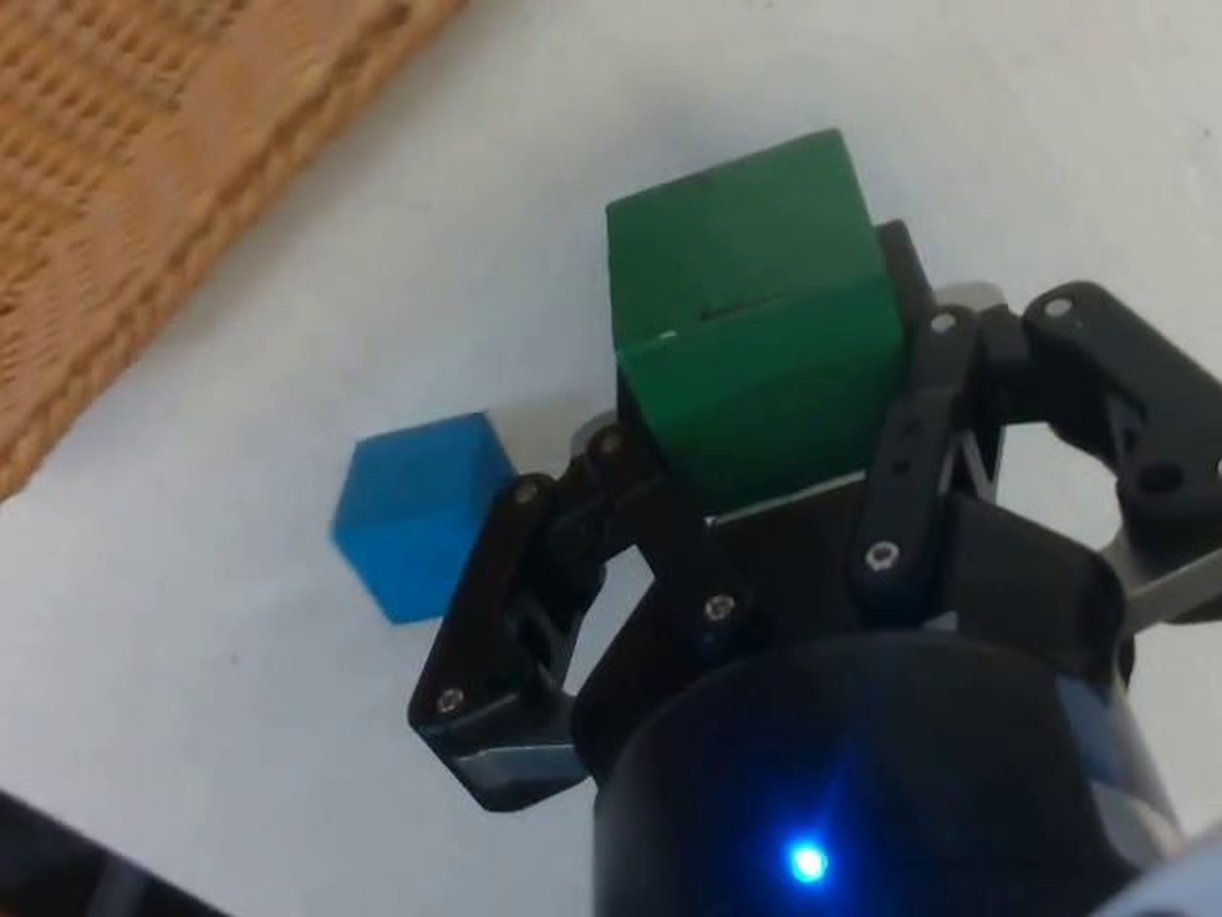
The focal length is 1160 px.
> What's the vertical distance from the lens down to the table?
31.5 centimetres.
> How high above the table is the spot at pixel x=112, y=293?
6.0 centimetres.
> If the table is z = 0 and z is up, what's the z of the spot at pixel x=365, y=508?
3.9 centimetres.
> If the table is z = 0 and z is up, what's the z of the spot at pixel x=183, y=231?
6.6 centimetres.
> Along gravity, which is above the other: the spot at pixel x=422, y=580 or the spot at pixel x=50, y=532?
The spot at pixel x=422, y=580.
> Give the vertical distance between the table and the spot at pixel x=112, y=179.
1.6 centimetres.
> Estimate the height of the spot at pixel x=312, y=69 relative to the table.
6.5 centimetres.
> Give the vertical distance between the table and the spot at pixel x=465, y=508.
4.8 centimetres.
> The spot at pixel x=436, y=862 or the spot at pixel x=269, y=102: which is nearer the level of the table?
The spot at pixel x=436, y=862.
